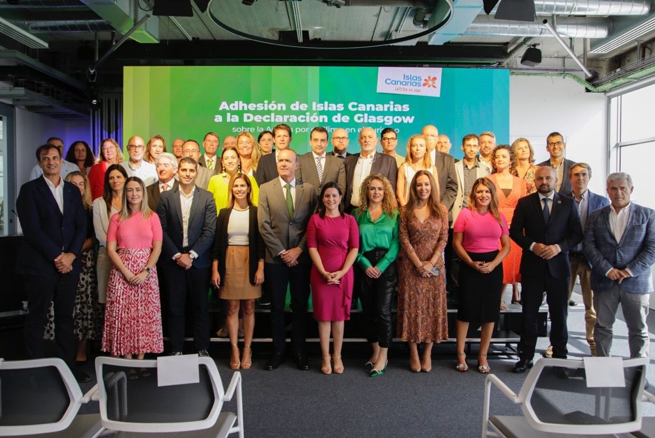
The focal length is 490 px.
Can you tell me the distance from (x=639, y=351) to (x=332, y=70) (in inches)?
206

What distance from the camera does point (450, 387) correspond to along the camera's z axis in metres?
3.94

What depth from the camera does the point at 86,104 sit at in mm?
10310

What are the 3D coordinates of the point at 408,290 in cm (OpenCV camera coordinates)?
(70, 61, 424)

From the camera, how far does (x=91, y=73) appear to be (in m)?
7.80

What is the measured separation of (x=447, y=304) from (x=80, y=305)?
338 cm

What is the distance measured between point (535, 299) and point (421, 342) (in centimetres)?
105

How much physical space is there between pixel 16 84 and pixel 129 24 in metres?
3.20

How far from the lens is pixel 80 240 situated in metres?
3.97

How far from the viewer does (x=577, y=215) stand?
4195 mm

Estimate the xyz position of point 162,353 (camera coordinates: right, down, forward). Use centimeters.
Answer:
(-154, 125, 462)

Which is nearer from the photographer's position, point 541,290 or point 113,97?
point 541,290

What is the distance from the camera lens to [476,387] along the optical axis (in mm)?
3942

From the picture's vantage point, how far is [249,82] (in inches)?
286

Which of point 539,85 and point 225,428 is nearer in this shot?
point 225,428

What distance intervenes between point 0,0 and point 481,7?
5871 millimetres

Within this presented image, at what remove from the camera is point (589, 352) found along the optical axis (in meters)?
4.87

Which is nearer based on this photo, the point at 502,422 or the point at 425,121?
the point at 502,422

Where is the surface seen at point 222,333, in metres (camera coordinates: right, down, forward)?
(-1.05, 1.14, 4.93)

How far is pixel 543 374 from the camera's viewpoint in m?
1.90

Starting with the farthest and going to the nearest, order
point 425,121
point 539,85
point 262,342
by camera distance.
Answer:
1. point 539,85
2. point 425,121
3. point 262,342

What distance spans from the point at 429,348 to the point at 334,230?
1.35 metres

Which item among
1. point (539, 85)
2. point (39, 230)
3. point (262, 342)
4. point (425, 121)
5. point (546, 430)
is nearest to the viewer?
point (546, 430)
